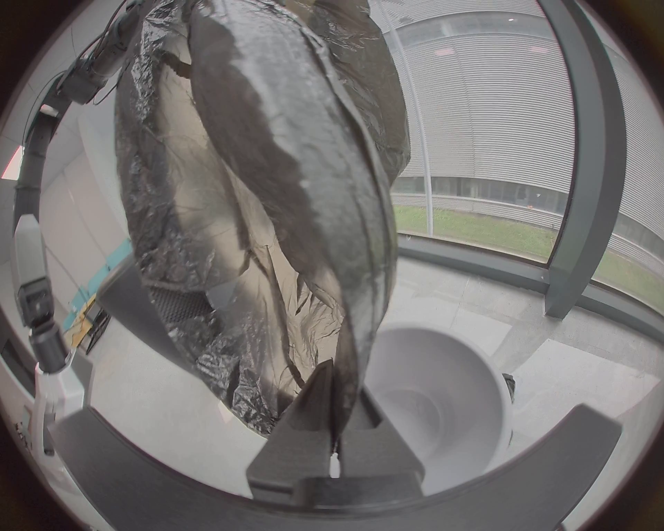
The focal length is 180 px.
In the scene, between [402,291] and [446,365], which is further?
[402,291]

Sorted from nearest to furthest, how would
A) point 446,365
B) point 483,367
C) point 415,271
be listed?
point 483,367 < point 446,365 < point 415,271

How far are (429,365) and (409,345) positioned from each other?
5.7cm

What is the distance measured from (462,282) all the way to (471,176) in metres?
0.32

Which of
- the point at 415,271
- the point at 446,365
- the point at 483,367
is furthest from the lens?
the point at 415,271

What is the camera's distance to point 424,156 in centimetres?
47.1

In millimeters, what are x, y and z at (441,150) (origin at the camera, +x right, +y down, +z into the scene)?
(325, -345, 426)

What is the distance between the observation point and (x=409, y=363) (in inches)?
10.01

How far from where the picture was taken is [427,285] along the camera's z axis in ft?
1.77

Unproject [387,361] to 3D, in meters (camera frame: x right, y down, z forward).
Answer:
(0.088, 0.152, 0.258)

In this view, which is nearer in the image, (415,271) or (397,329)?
(397,329)

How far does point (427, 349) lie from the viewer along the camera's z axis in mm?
218

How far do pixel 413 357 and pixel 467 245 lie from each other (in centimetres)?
50.8

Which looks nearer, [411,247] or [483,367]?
[483,367]

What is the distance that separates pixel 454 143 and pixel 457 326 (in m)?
0.51

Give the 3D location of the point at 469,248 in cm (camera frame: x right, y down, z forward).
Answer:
(47.9, -6.2, 52.8)

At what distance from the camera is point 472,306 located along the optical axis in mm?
425

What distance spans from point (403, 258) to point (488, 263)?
30.8cm

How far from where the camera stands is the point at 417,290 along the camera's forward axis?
54.1 cm

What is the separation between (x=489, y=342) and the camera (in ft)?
1.10

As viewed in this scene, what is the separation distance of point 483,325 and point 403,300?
0.24m

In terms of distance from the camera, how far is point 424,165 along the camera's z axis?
49.1 centimetres

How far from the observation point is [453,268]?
54.7 centimetres
